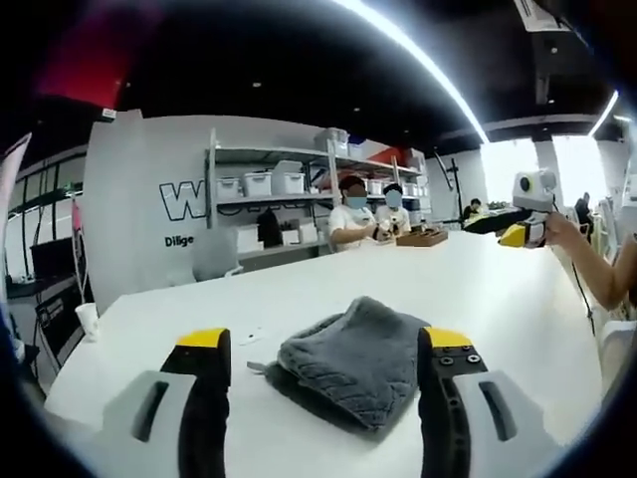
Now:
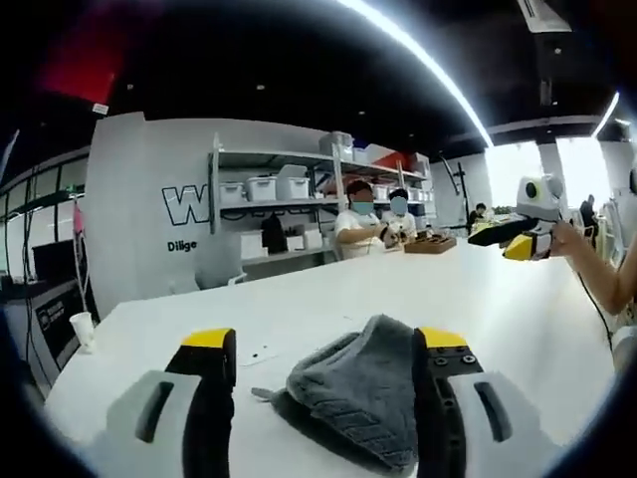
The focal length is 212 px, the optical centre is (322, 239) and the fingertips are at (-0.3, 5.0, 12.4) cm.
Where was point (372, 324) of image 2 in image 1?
[355, 304]
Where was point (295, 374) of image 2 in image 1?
[283, 344]
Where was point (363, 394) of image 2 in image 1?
[343, 358]
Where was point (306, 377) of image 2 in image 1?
[292, 345]
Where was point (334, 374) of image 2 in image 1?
[319, 345]
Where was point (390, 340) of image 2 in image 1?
[371, 316]
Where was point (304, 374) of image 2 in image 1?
[290, 343]
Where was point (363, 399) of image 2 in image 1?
[343, 362]
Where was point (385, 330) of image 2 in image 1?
[366, 308]
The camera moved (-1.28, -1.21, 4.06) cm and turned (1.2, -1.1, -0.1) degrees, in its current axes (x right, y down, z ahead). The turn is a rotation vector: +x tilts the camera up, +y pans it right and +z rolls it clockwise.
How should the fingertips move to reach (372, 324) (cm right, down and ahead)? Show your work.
Match in image 1: (355, 304)
Lens distortion: too large to triangulate
Depth ≈ 27.8 cm
Right of the camera ≈ 7.2 cm
Down from the camera ≈ 12.1 cm
From the fingertips = (right, down, depth) − fingertips = (7.2, 12.1, 27.8) − (-0.3, 5.0, 12.4) = (7.5, 7.1, 15.4) cm
Would the fingertips close on that exact spot? no
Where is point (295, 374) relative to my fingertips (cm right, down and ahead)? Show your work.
Match in image 1: (283, 344)
Lens distortion: too large to triangulate
Depth ≈ 19.0 cm
Right of the camera ≈ -2.9 cm
Down from the camera ≈ 14.4 cm
From the fingertips = (right, down, depth) − fingertips = (-2.9, 14.4, 19.0) − (-0.3, 5.0, 12.4) = (-2.6, 9.4, 6.6) cm
Would the fingertips close on that exact spot? no
